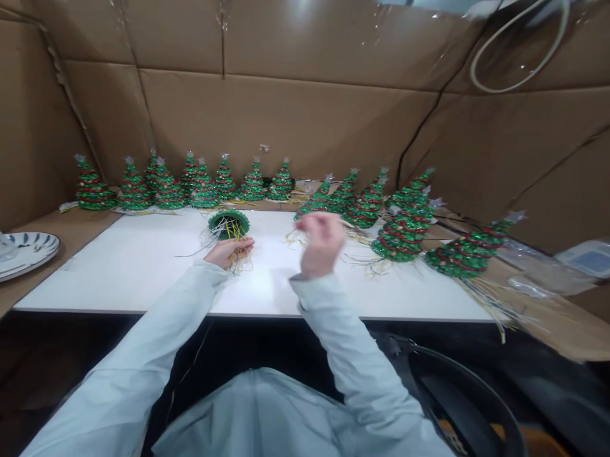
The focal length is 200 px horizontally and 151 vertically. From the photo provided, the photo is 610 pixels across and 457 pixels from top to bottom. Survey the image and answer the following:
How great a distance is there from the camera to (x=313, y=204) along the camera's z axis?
59.5cm

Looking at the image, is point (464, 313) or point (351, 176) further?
point (351, 176)

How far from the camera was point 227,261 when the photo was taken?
375 millimetres

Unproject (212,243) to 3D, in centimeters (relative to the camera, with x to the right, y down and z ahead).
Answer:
(-21.6, 4.7, 43.8)

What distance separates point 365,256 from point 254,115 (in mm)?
636

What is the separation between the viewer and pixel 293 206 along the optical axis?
0.732 m

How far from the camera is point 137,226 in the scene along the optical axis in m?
0.446

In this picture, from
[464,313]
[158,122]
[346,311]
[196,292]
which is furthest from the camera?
[158,122]

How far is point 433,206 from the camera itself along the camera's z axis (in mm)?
489

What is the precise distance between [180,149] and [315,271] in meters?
0.680

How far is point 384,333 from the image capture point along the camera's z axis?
1.580 ft

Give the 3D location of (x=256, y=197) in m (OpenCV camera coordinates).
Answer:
(-0.174, -0.151, 0.712)

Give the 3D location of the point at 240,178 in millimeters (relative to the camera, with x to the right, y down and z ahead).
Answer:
(-238, -247, 711)

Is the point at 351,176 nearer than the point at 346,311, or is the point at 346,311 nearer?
the point at 346,311

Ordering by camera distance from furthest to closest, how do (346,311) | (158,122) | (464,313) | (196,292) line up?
1. (158,122)
2. (464,313)
3. (196,292)
4. (346,311)

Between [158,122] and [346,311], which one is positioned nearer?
[346,311]

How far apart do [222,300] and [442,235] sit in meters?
0.694

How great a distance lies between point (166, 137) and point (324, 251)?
694 millimetres

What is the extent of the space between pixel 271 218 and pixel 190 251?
29.1 centimetres

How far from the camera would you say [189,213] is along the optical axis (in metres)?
0.559

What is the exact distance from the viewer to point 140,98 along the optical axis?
47.6 cm

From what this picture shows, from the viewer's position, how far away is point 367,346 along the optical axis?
0.859 ft

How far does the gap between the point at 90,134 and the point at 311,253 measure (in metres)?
0.829
